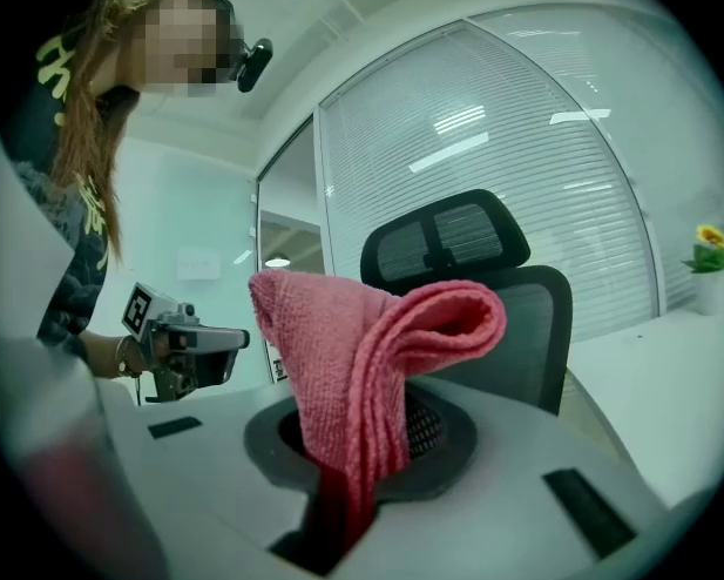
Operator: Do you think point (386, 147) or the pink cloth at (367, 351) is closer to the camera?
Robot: The pink cloth at (367, 351).
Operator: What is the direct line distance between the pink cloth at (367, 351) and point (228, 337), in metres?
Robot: About 0.201 metres.
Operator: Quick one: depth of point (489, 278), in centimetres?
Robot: About 35.2 centimetres.
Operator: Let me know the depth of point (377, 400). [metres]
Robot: About 0.058 metres.
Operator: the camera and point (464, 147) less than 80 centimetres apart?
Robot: Yes.
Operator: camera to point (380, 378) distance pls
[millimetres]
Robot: About 61 millimetres.
